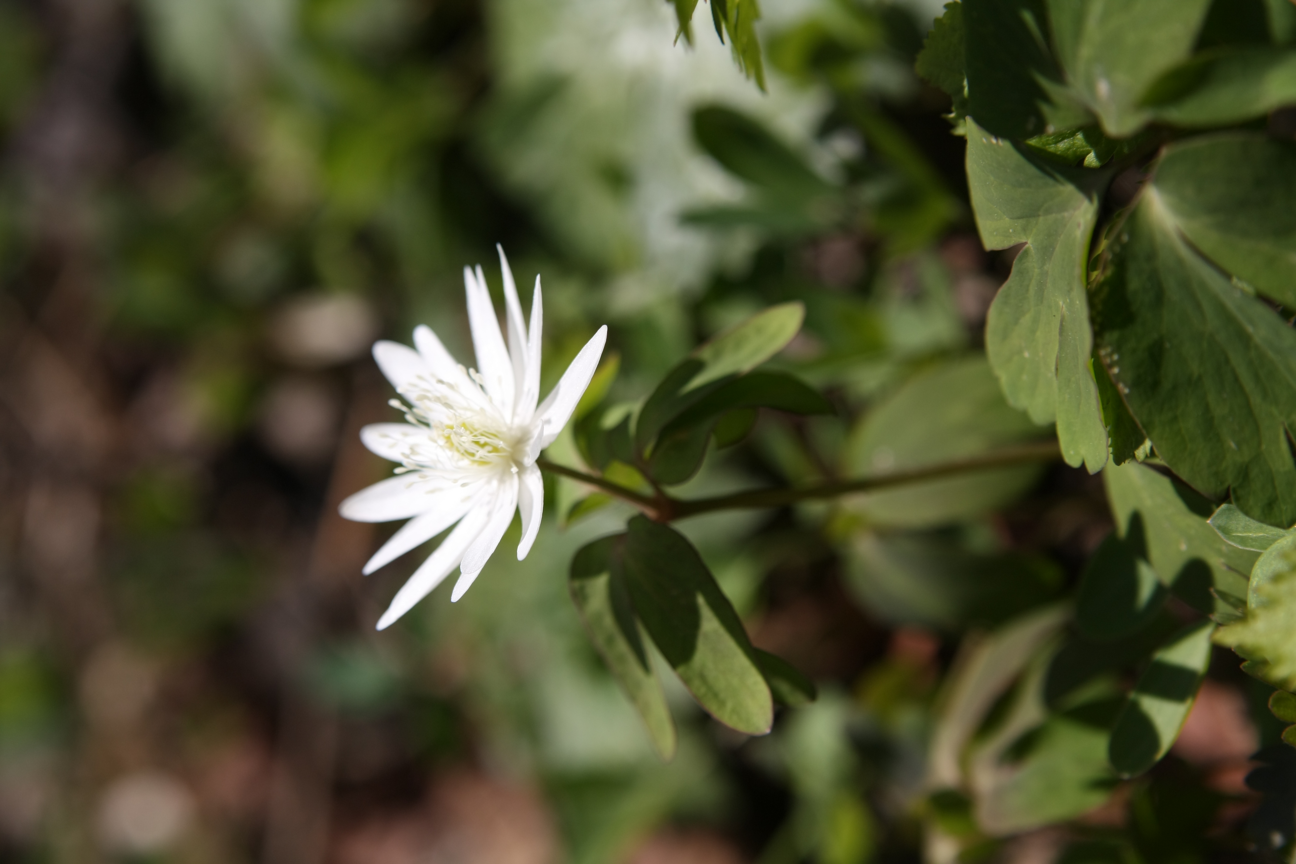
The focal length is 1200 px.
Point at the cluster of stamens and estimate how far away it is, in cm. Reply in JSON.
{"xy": [454, 432], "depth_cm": 10.8}
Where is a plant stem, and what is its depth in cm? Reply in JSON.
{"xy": [808, 491], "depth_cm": 10.2}
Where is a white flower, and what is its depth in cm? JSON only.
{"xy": [465, 440], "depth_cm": 10.4}
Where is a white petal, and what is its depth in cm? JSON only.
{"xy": [513, 328], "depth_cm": 10.1}
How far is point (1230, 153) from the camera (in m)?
0.079
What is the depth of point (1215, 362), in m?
0.083
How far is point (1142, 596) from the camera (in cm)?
9.7
